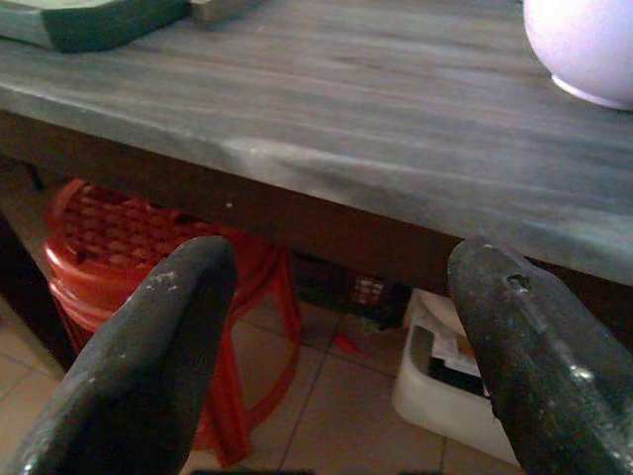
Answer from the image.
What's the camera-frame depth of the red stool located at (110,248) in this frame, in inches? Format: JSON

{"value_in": 17.1}

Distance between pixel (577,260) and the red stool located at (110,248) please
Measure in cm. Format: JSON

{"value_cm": 43.2}

